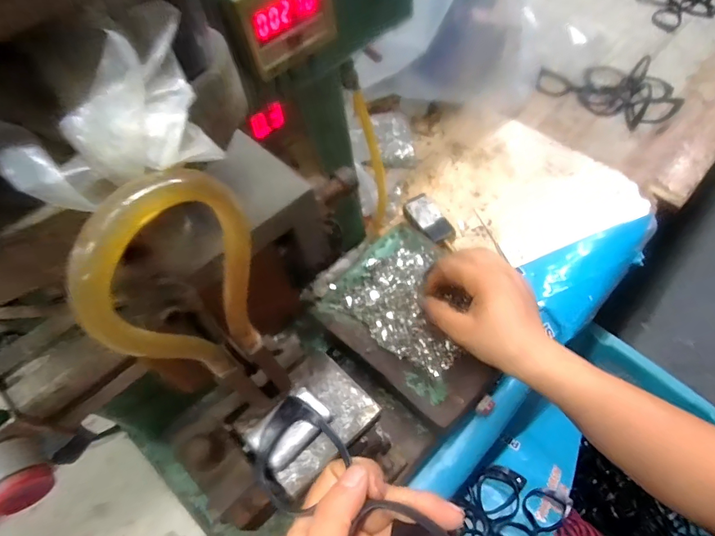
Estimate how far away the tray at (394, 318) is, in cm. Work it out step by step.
Opposite edges: (346, 254), (492, 387)
True size ≈ 20.7 cm
Size in pixels = sqrt((492 - 346)^2 + (387 - 254)^2) = 197 px
Focal length ≈ 440 px
Distance from the camera = focal length * true size / size in pixels = 440 * 20.7 / 197 = 46.2 cm
